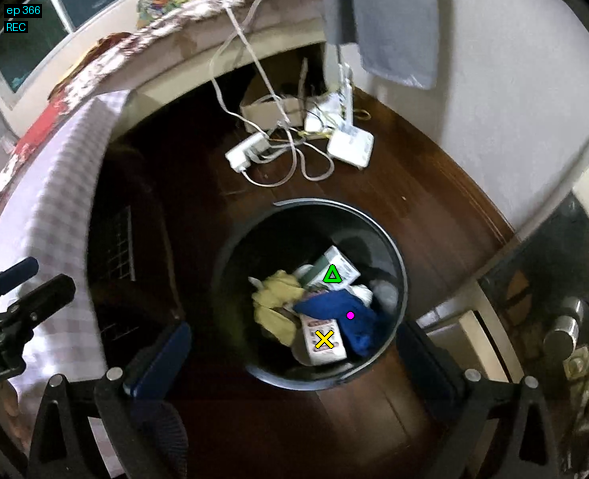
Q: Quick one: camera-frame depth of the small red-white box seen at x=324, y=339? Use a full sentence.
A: The small red-white box seen at x=324, y=339 lies at roughly 33.1 centimeters from the camera.
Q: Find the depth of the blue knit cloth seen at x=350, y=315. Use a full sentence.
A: Seen from the camera, the blue knit cloth seen at x=350, y=315 lies at a depth of 34.8 centimeters.
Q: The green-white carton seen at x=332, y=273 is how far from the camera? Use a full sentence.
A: The green-white carton seen at x=332, y=273 lies at roughly 37.4 centimeters from the camera.
